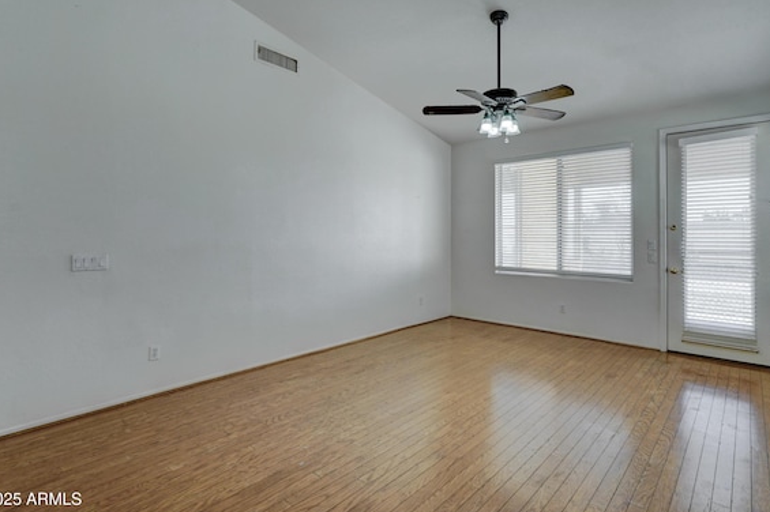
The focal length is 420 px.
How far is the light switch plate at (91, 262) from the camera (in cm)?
318.9
